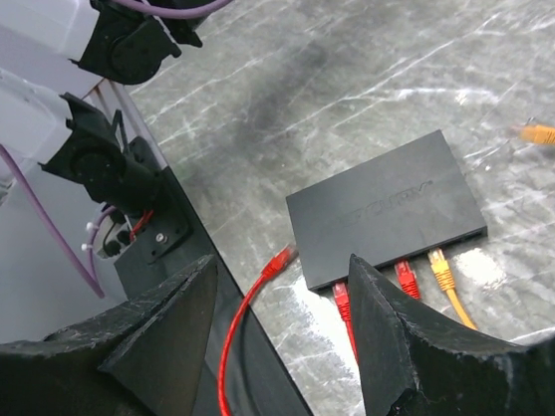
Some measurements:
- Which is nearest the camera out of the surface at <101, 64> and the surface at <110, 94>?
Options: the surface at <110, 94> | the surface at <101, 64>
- the surface at <101, 64>
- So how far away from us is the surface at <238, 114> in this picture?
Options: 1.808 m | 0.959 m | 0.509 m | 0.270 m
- 0.509 m
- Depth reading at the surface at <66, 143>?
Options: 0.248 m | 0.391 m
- 0.391 m
